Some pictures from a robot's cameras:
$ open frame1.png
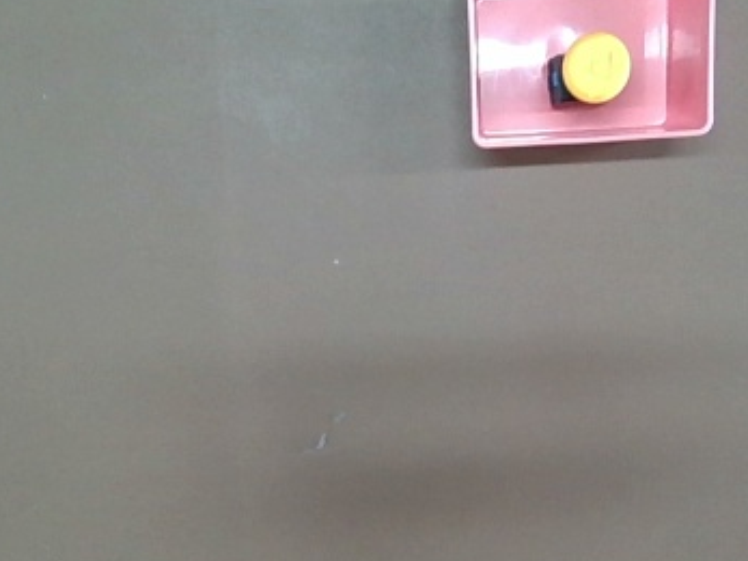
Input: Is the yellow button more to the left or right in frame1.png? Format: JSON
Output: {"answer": "right"}
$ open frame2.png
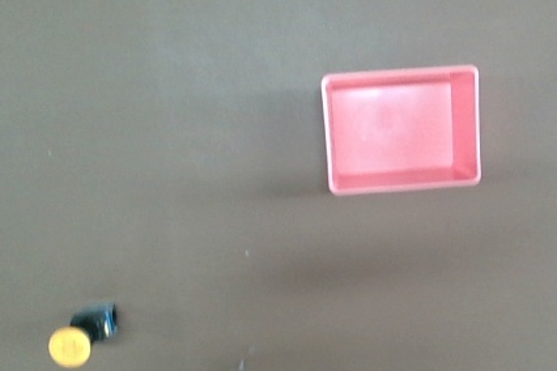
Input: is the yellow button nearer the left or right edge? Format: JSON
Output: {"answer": "left"}
